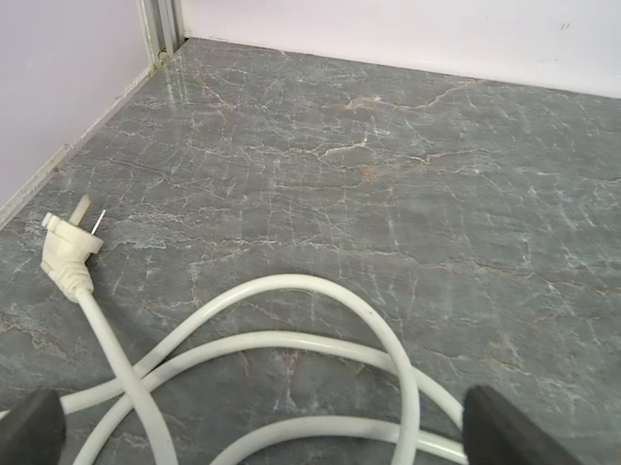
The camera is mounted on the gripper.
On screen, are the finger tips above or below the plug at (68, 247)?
The finger tips appear below the plug at (68, 247) in the 2D image.
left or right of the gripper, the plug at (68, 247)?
Left for the plug at (68, 247).
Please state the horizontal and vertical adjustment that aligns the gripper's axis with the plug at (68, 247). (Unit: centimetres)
You'd move 10.3 centimeters left and 4.6 centimeters down.
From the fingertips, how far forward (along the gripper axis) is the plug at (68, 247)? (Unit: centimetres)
13.0 centimeters more.
